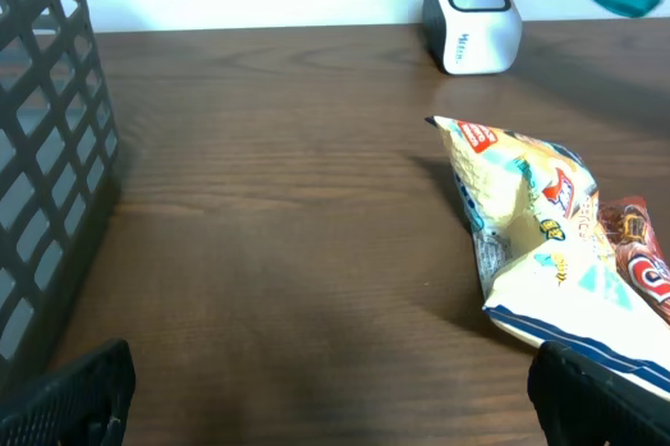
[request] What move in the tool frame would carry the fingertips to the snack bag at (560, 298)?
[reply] Right by 103 mm / down by 41 mm / forward by 77 mm.
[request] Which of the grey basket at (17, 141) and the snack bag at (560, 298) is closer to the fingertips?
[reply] The snack bag.
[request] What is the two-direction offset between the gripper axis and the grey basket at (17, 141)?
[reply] Left by 134 mm / up by 23 mm.
